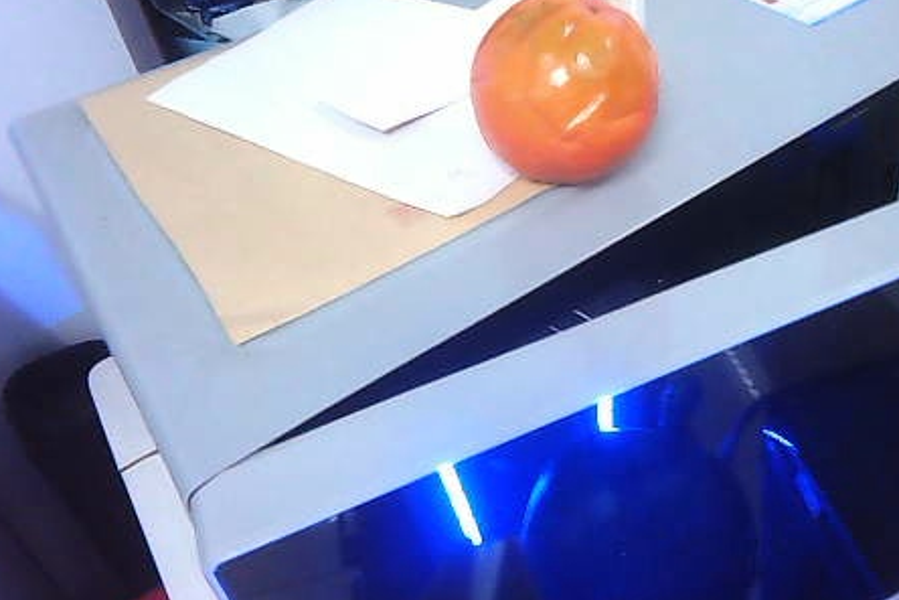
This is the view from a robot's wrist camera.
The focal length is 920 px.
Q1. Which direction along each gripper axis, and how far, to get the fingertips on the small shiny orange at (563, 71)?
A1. right: 0.1 in, down: 2.0 in, forward: 10.1 in

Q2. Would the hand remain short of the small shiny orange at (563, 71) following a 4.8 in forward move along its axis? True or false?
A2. true

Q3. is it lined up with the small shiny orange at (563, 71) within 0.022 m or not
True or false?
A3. false

